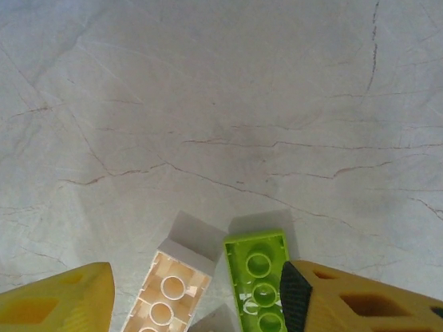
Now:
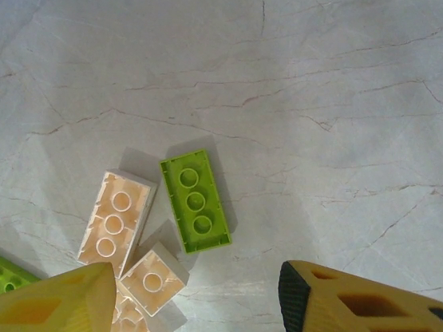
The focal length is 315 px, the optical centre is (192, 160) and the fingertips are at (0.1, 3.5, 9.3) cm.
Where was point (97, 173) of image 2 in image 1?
[142, 238]
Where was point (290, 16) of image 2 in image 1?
[412, 67]
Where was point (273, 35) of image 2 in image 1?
[384, 90]
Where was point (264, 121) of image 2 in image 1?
[360, 200]
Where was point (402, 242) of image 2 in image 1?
out of view
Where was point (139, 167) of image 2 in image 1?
[194, 239]
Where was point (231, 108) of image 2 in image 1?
[318, 179]
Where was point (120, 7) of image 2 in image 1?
[185, 37]
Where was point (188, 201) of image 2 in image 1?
[255, 292]
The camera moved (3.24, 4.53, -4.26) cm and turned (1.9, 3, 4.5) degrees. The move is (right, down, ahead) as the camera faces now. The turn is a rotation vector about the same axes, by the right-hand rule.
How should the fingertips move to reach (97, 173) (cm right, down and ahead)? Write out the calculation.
In image 1: (142, 238)
Lens distortion: small
Without the rotation = (142, 238) rotated by (-1.9, -3, -4.5) degrees = (131, 254)
Parallax in y = 254 − 173 = 81 px
Pixels from centre = 254 − 160 = 94 px
Depth = (focal length × move down − pixels from centre × move ahead) ÷ parallax = (315 × 4.53 − 94 × (-4.26)) ÷ 81 = (1426.95 − (-400.44)) ÷ 81 = 1827.39 ÷ 81 = 22.6 cm
Right of the camera = (x − centre x) × depth ÷ focal length = (97 − 192) × 22.6 ÷ 315 = -6.8 cm
Down from the camera = (y − centre y) × depth ÷ focal length = (173 − 160) × 22.6 ÷ 315 = 0.9 cm
Offset = (right, down, depth) − fingertips = (-6.8, 0.9, 22.6) − (0.1, 3.5, 9.3) = (-6.9, -2.6, 13.3) cm
Would closing now pinch that exact spot? no
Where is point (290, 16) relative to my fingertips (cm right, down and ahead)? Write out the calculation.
In image 1: (412, 67)
Lens distortion: small
Without the rotation = (412, 67) rotated by (-1.9, -3, -4.5) degrees = (379, 66)
Parallax in x = 379 − 290 = 89 px
Pixels from centre = 379 − 192 = 187 px
Depth = (focal length × move right − pixels from centre × move ahead) ÷ parallax = (315 × 3.24 − 187 × (-4.26)) ÷ 89 = (1020.6 − (-796.62)) ÷ 89 = 1817.22 ÷ 89 = 20.4 cm
Right of the camera ≈ 6.4 cm
Down from the camera ≈ -9.5 cm
Offset = (right, down, depth) − fingertips = (6.4, -9.5, 20.4) − (0.1, 3.5, 9.3) = (6.3, -13.0, 11.1) cm
Would closing now pinch that exact spot? no
